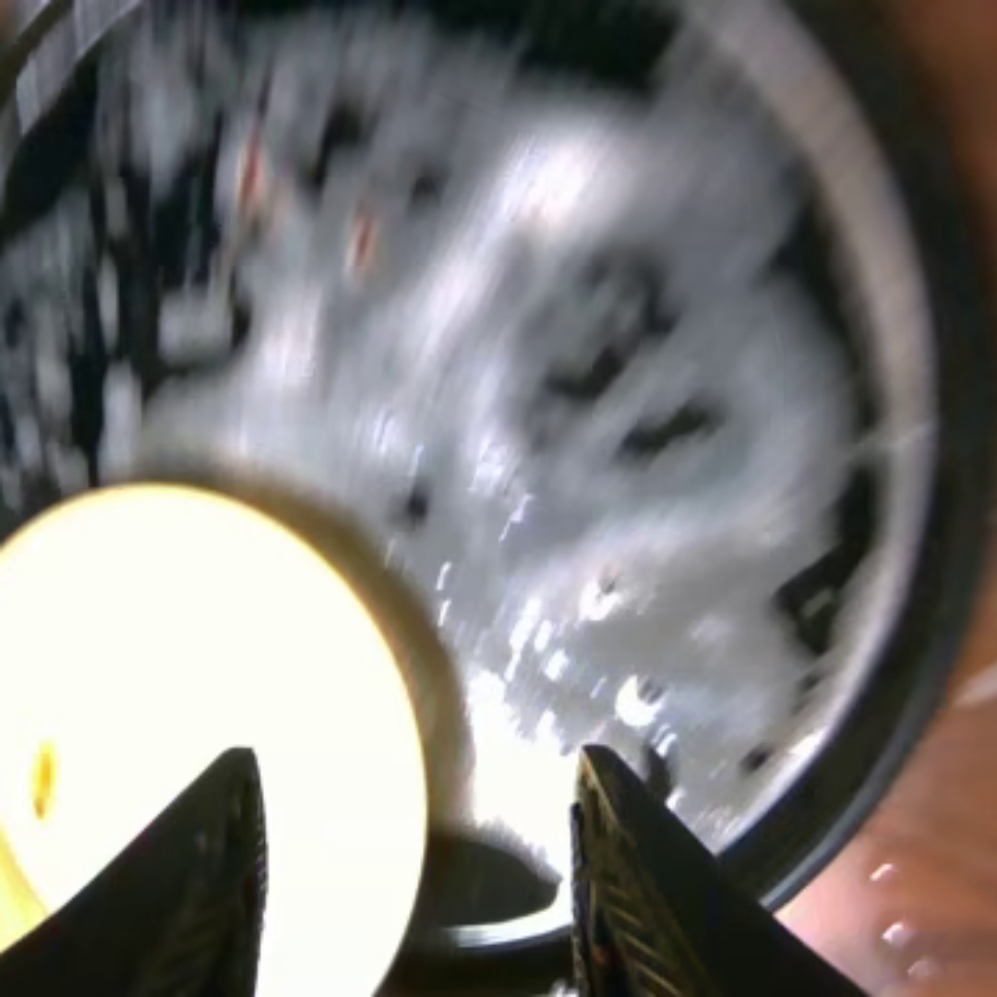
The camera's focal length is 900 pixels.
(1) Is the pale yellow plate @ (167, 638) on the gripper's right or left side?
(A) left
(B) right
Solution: A
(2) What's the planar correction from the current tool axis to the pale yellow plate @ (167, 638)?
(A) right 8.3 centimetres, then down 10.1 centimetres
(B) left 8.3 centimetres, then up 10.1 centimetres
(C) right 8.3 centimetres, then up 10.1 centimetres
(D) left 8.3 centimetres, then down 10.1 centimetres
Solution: D
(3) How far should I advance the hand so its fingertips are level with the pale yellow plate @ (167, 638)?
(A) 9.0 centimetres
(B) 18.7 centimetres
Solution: B
